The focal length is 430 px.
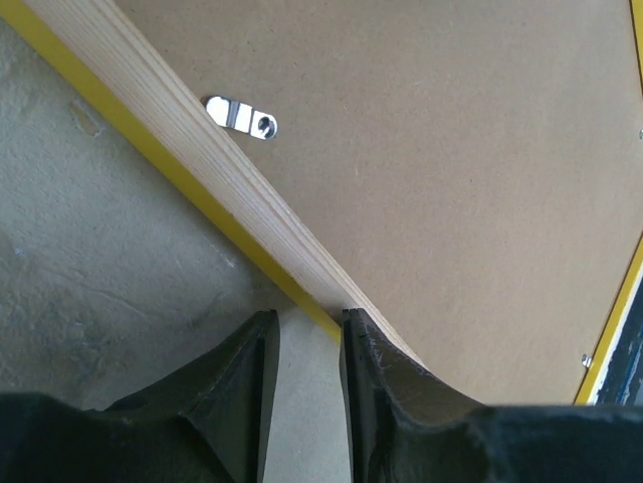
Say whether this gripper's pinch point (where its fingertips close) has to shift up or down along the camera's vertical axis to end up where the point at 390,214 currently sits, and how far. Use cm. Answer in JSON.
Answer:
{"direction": "up", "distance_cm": 3.7}

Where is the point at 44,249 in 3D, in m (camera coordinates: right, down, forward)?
(-0.068, 0.002, 0.107)

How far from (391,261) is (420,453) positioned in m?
0.14

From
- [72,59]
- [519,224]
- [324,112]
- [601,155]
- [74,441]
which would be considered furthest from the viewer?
[601,155]

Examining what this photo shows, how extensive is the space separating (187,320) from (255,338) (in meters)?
0.03

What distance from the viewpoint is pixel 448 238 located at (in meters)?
0.20

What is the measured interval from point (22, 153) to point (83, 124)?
0.050 feet

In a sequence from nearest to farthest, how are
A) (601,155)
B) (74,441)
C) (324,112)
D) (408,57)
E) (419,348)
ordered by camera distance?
1. (74,441)
2. (324,112)
3. (408,57)
4. (419,348)
5. (601,155)

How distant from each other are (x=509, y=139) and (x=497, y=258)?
0.208 feet

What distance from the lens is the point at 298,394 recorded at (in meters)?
0.17

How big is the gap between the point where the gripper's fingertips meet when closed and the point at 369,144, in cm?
6.7

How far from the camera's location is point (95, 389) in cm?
11.9

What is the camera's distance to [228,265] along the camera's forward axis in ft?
0.46

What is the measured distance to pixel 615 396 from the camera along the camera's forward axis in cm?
42.2

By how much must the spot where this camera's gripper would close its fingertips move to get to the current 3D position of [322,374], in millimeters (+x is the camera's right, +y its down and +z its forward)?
(4, 27, 23)

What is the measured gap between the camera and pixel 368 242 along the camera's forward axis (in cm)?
16.8

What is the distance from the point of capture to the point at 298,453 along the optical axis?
0.556 feet

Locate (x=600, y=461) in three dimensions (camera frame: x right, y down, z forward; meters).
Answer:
(0.020, 0.015, 0.029)

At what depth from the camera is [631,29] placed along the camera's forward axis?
310 millimetres

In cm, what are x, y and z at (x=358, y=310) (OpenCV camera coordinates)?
(1.2, 2.2, 14.0)

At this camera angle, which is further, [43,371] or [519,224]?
[519,224]

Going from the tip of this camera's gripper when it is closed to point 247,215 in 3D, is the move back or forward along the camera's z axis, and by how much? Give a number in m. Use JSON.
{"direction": "back", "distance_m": 0.024}

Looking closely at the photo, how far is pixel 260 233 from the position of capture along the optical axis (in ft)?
0.42

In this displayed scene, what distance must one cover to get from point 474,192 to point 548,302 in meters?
0.12

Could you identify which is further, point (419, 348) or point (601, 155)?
point (601, 155)

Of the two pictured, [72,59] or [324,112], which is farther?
[324,112]

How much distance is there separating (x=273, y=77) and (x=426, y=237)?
0.10 meters
